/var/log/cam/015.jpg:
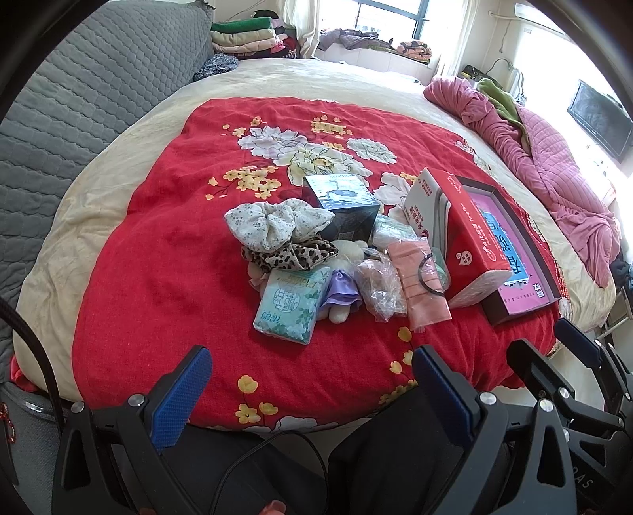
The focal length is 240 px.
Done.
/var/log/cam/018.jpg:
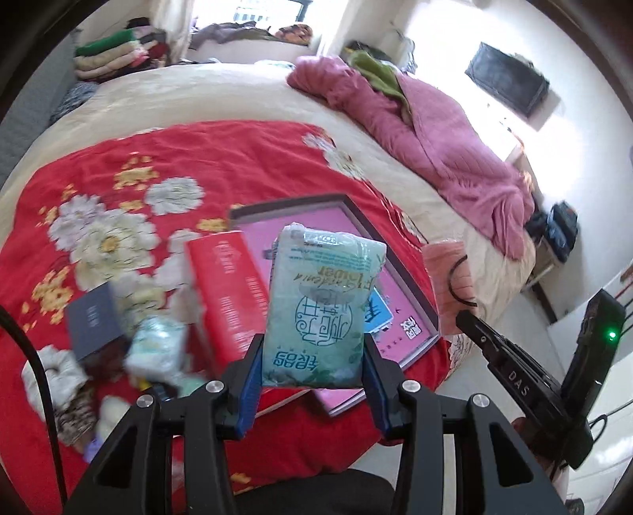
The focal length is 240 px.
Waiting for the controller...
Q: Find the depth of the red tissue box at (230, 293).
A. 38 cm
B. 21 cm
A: B.
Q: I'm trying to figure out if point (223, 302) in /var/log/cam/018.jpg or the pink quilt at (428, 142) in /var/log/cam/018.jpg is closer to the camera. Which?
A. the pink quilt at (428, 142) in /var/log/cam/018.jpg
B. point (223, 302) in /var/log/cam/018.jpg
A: B.
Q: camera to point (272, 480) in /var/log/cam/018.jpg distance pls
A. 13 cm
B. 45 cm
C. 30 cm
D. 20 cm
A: D.
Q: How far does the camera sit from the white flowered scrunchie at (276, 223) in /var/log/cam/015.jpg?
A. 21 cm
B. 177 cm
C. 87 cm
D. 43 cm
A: A.
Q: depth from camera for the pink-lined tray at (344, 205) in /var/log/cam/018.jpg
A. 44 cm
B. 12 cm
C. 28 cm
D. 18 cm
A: A.
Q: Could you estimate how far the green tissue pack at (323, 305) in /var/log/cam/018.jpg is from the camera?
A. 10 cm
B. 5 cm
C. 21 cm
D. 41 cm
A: A.
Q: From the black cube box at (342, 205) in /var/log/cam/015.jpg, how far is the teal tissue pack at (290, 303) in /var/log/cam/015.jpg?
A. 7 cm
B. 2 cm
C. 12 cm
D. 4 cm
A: C.
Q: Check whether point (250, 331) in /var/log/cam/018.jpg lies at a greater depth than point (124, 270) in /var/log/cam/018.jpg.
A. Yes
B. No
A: B.
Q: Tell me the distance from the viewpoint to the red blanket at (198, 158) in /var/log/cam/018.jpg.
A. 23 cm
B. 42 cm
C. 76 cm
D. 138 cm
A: B.
